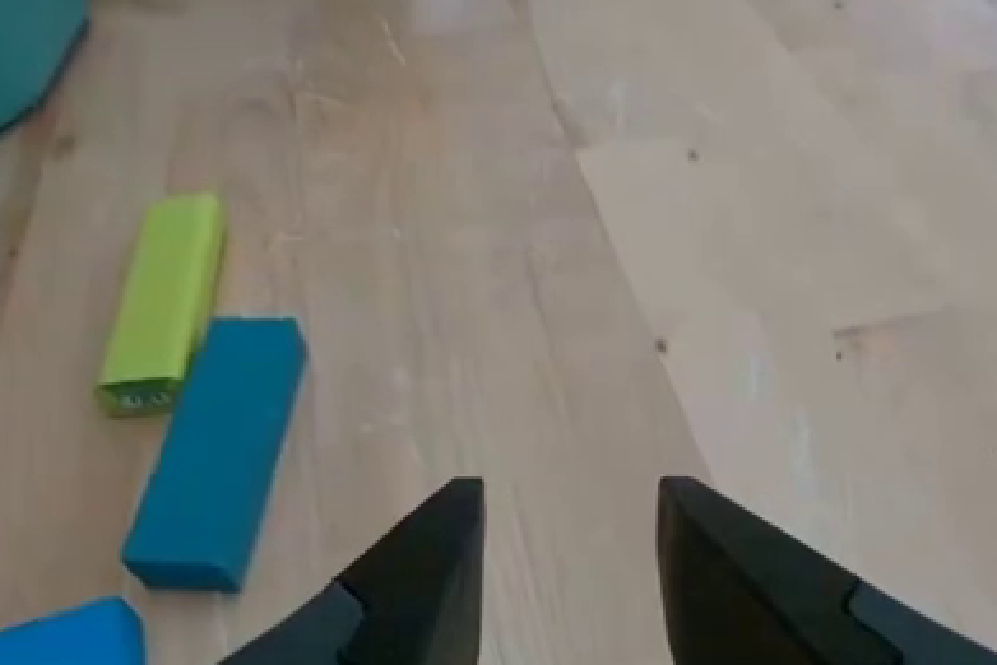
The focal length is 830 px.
To get to the small blue wooden block near 189,543, what vertical direction in the photo does the yellow-green bar near 177,243 need to move in?
Answer:
down
Which sideways move, left or right, lines the gripper up with the small blue wooden block near 189,543?
Answer:
left
Seen in this image, does the yellow-green bar near 177,243 lie left or right of the gripper?
Answer:
left
fingertips past the small blue wooden block near 189,543 after moving the gripper 3.5 cm forward? Answer yes or no.
Answer:
no
